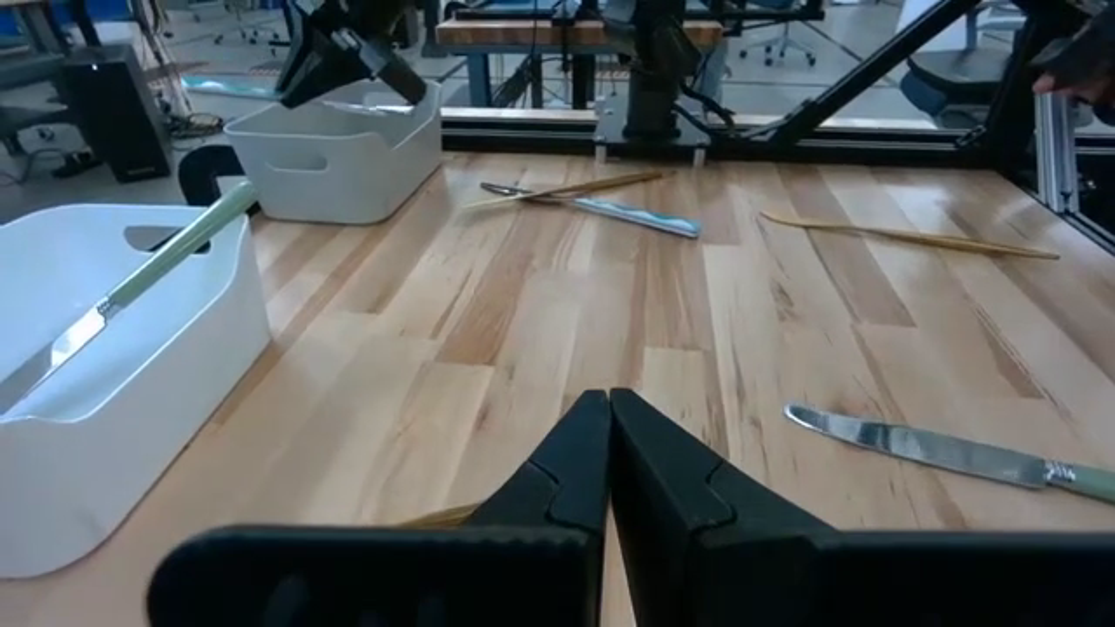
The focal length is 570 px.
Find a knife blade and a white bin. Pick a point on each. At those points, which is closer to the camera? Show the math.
Knife blade: pixel (962, 455), depth: about 27.6 cm
White bin: pixel (338, 162), depth: about 47.2 cm
Depths: 27.6 < 47.2
Closer: knife blade
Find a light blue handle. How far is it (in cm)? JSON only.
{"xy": [675, 225], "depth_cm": 47.7}
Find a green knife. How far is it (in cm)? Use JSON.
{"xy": [56, 354], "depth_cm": 29.0}
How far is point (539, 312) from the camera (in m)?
0.386
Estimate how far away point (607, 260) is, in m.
0.444
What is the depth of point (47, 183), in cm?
296.1
